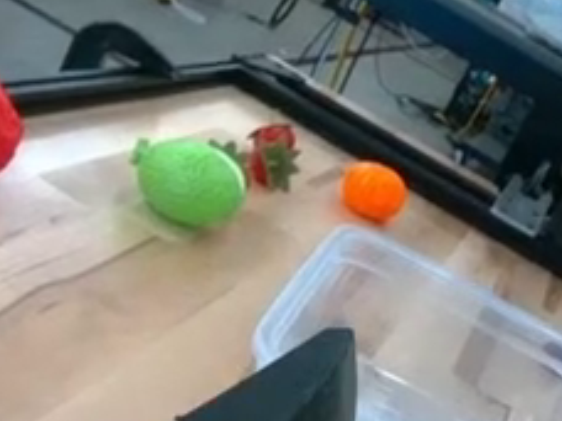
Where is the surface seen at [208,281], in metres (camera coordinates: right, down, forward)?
(-0.031, 0.033, 0.384)

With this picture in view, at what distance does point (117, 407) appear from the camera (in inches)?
11.79

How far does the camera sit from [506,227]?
2.291ft

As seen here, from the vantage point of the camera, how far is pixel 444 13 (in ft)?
3.09

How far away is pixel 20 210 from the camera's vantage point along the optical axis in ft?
1.25

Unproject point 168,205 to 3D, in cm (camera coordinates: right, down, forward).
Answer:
(-5.8, -0.3, 46.3)

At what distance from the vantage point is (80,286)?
1.150 ft

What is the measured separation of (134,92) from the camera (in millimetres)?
592

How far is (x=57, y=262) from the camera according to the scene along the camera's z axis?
0.36 m

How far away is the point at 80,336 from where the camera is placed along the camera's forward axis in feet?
1.06

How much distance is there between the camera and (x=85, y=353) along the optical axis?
317 mm
